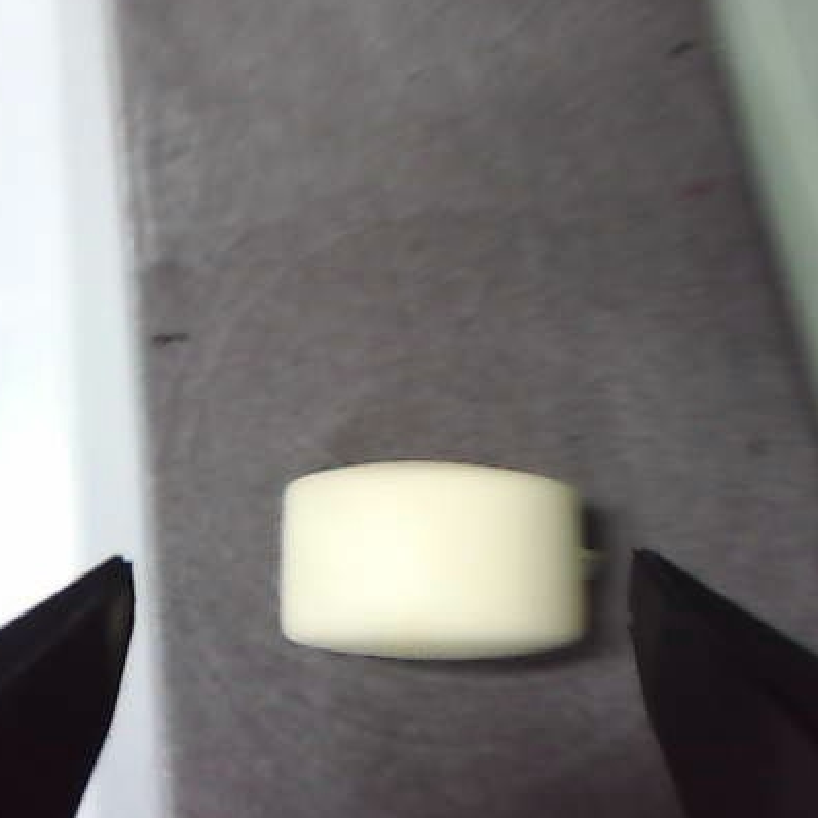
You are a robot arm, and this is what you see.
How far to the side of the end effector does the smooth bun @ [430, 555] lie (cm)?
Right 0.8 cm.
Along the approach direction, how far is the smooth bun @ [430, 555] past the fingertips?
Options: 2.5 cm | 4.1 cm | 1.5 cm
4.1 cm
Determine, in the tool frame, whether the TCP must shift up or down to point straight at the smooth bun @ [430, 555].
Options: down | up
down
